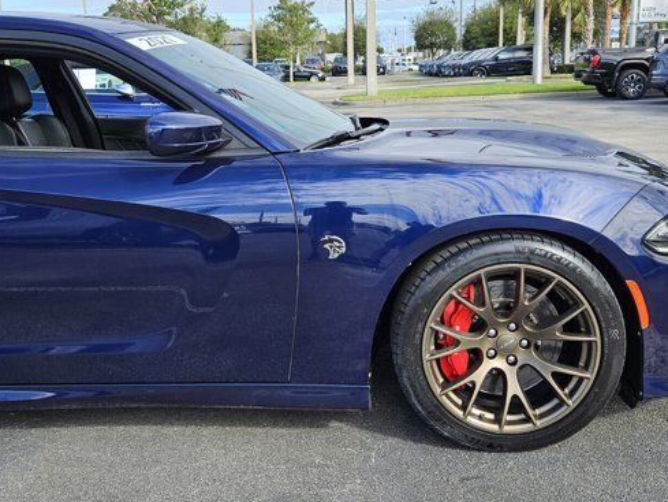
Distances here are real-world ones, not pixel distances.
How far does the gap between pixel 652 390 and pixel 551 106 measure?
16.7 meters

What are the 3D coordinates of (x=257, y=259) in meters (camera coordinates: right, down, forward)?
(-0.26, 0.03, 2.53)

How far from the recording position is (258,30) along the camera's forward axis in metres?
72.2

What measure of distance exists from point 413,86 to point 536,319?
30.7 meters

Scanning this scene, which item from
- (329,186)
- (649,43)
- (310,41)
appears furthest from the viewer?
(310,41)

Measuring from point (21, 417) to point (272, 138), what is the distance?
1.59m

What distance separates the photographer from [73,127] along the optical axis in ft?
12.1

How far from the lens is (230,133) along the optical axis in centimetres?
267

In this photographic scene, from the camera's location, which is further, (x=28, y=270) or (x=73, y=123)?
(x=73, y=123)

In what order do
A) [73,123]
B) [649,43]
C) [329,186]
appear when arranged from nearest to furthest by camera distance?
[329,186] < [73,123] < [649,43]

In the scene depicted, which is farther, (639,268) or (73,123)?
(73,123)

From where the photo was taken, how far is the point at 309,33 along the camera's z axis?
159 feet

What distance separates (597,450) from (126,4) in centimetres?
2418

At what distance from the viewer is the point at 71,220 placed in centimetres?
255

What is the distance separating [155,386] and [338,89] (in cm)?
3180

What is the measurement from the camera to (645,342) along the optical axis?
8.58 ft

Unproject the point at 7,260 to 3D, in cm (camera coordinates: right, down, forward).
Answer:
(-111, 3, 257)

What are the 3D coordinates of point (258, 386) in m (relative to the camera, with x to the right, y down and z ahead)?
(-0.27, 0.48, 2.68)

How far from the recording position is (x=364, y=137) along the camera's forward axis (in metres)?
3.15

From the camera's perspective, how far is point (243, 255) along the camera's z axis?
99.6 inches

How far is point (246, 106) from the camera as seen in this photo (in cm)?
283

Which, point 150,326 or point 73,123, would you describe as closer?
point 150,326

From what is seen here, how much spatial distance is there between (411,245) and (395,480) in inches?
31.7
